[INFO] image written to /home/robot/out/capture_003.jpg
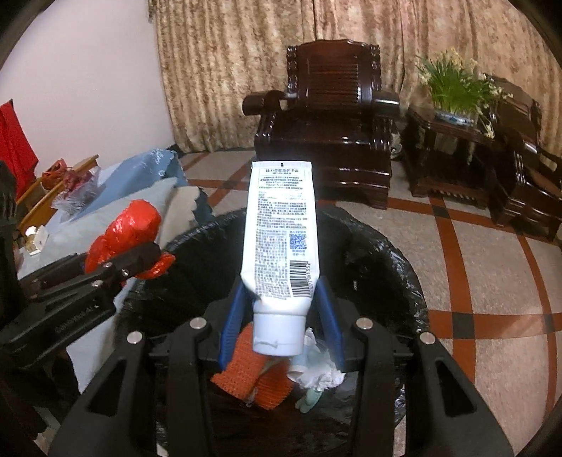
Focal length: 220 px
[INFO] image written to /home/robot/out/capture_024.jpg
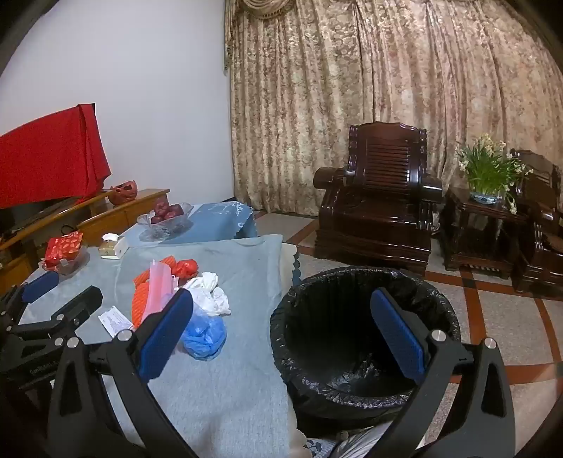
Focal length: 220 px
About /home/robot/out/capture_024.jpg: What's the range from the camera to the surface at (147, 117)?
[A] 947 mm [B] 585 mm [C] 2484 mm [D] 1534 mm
[D] 1534 mm

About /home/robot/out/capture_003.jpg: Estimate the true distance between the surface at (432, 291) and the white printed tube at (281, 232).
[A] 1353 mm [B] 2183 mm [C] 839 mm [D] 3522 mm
[C] 839 mm

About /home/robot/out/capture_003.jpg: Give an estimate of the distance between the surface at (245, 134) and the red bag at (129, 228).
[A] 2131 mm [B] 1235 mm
[A] 2131 mm

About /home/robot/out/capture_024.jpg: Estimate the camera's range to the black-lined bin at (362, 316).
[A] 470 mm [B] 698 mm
[A] 470 mm

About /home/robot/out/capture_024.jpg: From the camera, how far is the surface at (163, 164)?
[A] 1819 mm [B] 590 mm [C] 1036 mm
[A] 1819 mm

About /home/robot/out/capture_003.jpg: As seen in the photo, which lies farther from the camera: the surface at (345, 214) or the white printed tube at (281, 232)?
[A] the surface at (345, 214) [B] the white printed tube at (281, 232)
[A] the surface at (345, 214)

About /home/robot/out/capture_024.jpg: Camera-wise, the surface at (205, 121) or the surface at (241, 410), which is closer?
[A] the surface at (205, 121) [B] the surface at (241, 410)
[B] the surface at (241, 410)

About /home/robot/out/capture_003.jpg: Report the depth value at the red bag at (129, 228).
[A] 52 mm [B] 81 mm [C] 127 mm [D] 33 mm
[C] 127 mm

